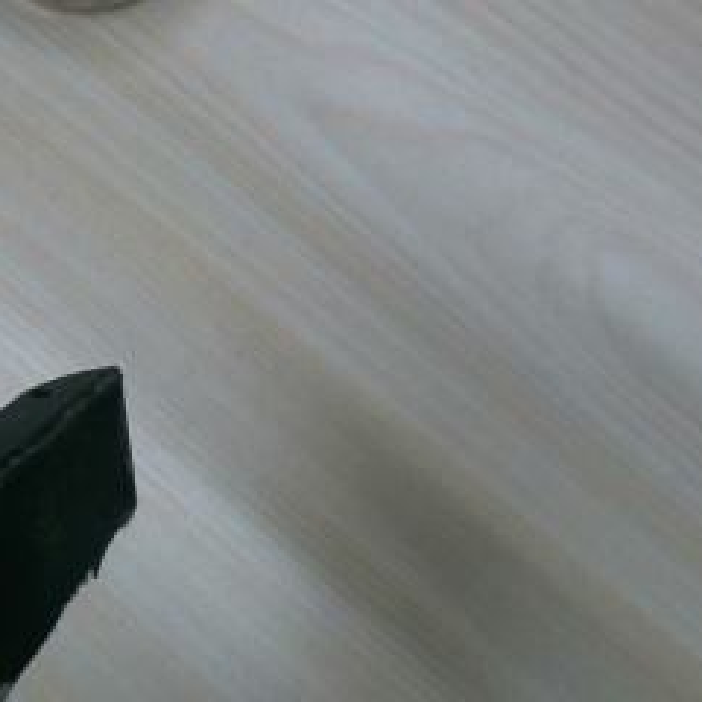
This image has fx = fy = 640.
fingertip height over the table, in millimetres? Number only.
55
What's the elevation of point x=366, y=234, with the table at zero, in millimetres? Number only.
0
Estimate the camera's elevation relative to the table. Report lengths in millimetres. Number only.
167
